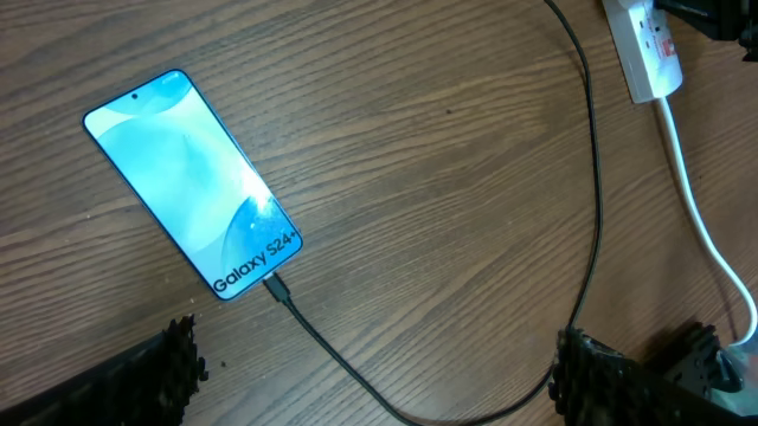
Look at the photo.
The estimated depth of the phone from the camera is 26.4 centimetres.
The estimated depth of the white plug at column 641, row 31 from the camera is 40.9 centimetres.
The true width of the phone is 7.5 centimetres.
